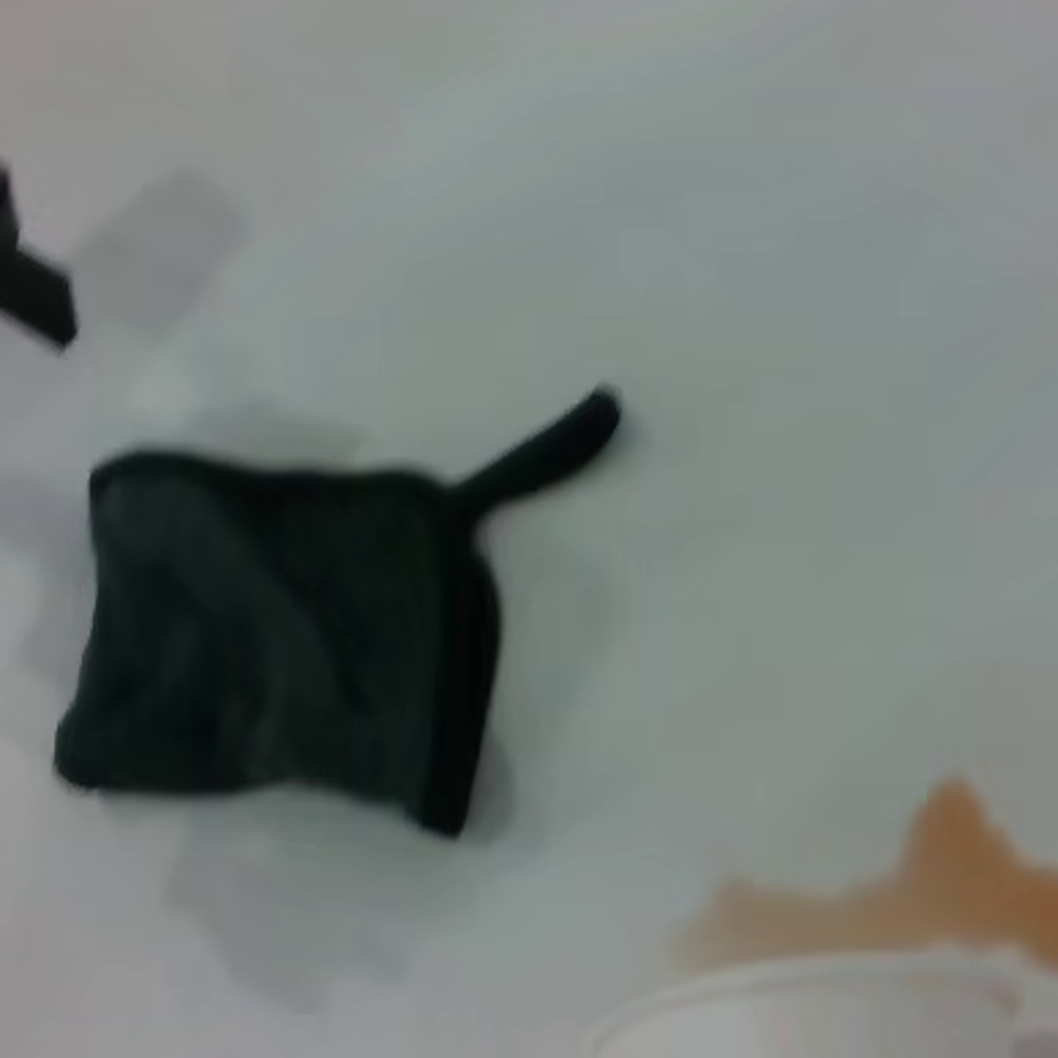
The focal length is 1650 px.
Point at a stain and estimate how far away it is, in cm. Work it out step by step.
Location: (963, 887)
Edges: (946, 941), (950, 780)
Span in the image = √((950 - 946)² + (941 - 780)²) = 161 px
True span ≈ 3.4 cm
Depth = focal length × true span / span in the image = 1650 × 3.4 / 161 = 34.8 cm
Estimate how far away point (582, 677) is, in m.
0.373
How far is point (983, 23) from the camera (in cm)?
45.8
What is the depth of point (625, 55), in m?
0.494
